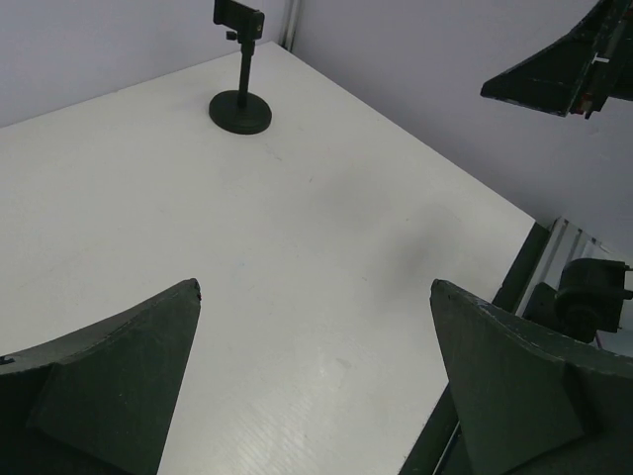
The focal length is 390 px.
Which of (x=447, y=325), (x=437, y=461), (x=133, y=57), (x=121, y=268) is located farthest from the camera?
(x=133, y=57)

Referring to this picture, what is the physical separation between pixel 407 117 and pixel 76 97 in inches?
25.01

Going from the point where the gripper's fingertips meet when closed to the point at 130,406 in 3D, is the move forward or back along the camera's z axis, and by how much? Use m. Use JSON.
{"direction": "back", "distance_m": 0.054}

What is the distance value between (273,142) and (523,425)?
651mm

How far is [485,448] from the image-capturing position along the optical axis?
0.102 metres

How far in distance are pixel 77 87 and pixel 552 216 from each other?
896mm

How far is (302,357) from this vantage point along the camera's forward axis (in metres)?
0.463

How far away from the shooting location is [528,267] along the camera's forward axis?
0.665m

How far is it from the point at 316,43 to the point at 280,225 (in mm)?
545

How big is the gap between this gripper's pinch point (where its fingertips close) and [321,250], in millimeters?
416

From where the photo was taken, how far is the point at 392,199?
0.668m

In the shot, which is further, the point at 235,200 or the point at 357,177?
the point at 357,177

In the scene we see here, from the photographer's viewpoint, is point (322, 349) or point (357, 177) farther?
point (357, 177)

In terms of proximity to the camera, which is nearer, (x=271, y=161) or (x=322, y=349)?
(x=322, y=349)

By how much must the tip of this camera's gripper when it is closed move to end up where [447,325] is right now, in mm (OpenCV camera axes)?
(45, 10, -18)

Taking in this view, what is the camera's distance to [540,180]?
75.6 cm

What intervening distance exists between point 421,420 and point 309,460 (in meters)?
0.144

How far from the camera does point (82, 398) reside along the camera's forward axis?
0.251ft

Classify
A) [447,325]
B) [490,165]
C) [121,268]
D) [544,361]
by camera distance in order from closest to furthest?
[544,361], [447,325], [121,268], [490,165]

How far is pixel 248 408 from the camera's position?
414 millimetres

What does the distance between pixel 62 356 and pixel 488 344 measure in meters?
0.098

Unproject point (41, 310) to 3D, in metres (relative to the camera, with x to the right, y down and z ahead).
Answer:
(-0.303, 0.072, 0.418)

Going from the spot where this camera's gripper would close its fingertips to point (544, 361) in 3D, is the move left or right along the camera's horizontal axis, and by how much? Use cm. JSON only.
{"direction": "right", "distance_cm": 4.6}

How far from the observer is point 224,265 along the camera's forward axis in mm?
510

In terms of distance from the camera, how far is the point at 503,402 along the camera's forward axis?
0.092 meters

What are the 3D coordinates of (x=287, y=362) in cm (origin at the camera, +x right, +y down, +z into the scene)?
(-3.7, 13.9, 45.4)

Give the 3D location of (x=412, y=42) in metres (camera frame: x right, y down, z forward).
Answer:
(0.186, -0.401, 0.766)
